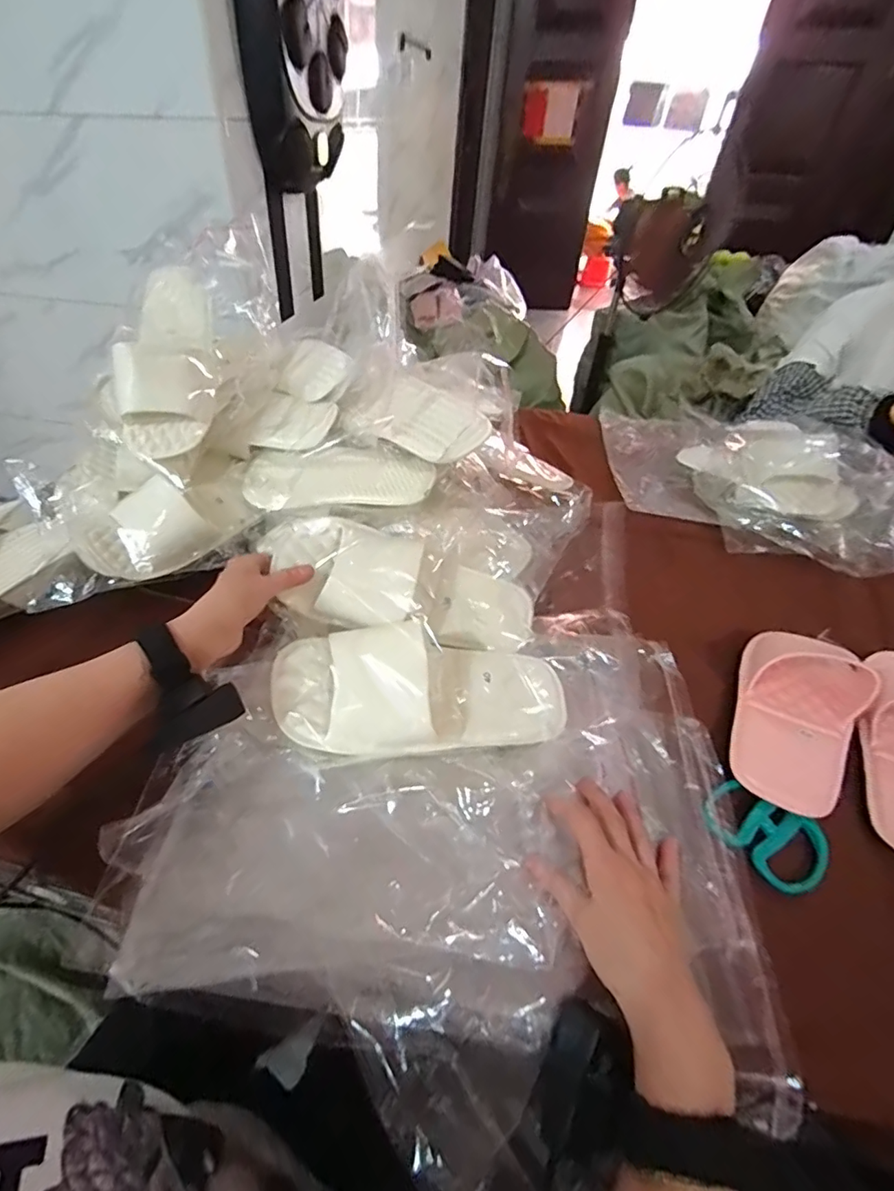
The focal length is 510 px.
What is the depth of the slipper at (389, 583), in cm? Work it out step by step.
Opposite edges: (258, 548), (533, 609)
Physical span across the line of sight ≈ 29.0 cm
Span in pixels = √((533 − 258)² + (609 − 548)²) = 282 px
Depth = focal length × physical span ÷ span in pixels = 510 × 29.0 ÷ 282 = 52.4 cm
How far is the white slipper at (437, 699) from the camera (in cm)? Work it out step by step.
Opposite edges: (271, 704), (558, 676)
Physical span across the line of sight ≈ 26.1 cm
Span in pixels = √((558 − 271)² + (704 − 676)²) = 288 px
Depth = focal length × physical span ÷ span in pixels = 510 × 26.1 ÷ 288 = 46.2 cm
